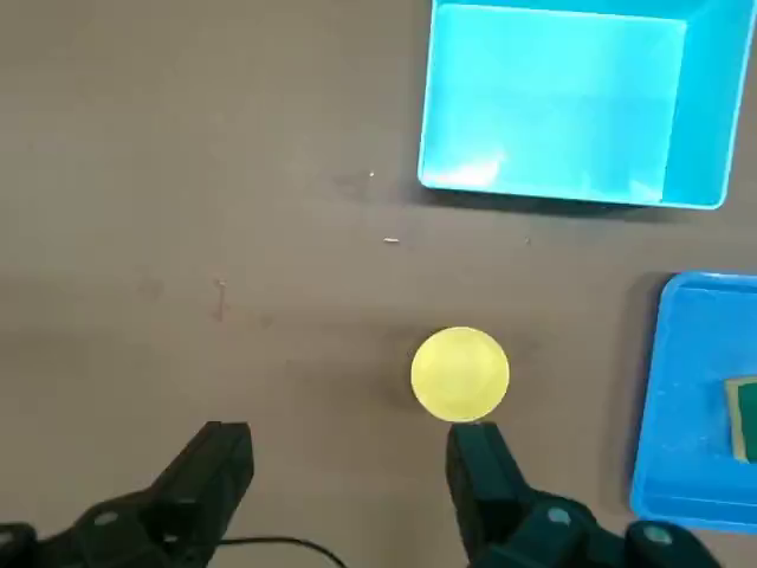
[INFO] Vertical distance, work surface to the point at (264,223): 0 millimeters.
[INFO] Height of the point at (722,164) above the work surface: 98 millimeters.
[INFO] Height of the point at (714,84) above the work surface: 62 millimeters.
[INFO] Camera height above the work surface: 587 millimeters.
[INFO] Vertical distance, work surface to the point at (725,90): 82 millimeters.
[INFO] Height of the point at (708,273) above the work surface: 20 millimeters.
